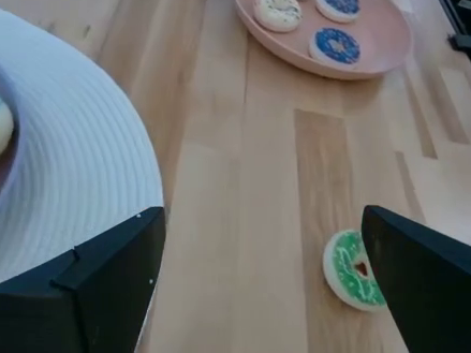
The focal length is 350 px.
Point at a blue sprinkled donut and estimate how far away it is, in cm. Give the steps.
Location: (336, 43)
Edges: (315, 32), (359, 58)
Size in pixels = √((359 − 315)² + (58 − 32)²) = 51 px
Actual size ≈ 4.7 cm
Depth = focal length × actual size / size in pixels = 350 × 4.7 / 51 = 32.3 cm
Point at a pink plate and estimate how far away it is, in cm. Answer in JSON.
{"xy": [379, 30], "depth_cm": 37.5}
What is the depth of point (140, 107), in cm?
25.3
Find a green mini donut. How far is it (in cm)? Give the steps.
Location: (348, 273)
Edges: (335, 234), (362, 310)
Size in pixels = √((362 − 335)² + (310 − 234)²) = 81 px
Actual size ≈ 4.5 cm
Depth = focal length × actual size / size in pixels = 350 × 4.5 / 81 = 19.4 cm
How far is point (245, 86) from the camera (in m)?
0.292
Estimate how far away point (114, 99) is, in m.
0.248
